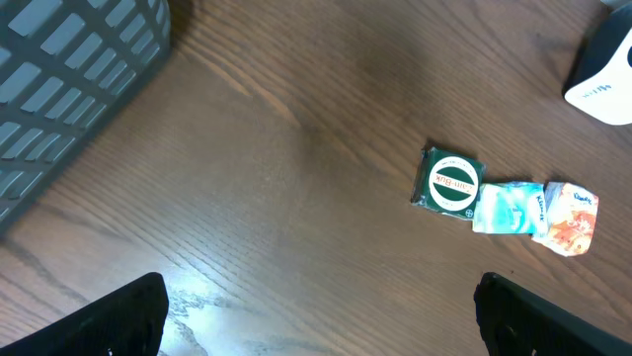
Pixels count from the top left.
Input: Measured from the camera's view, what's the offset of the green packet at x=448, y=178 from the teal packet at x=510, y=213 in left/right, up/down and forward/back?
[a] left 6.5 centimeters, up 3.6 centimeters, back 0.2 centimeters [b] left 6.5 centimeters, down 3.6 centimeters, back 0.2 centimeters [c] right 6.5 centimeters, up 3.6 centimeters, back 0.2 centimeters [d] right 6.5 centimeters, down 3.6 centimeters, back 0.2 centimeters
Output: [a]
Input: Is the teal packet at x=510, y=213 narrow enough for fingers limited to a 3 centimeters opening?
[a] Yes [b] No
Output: [b]
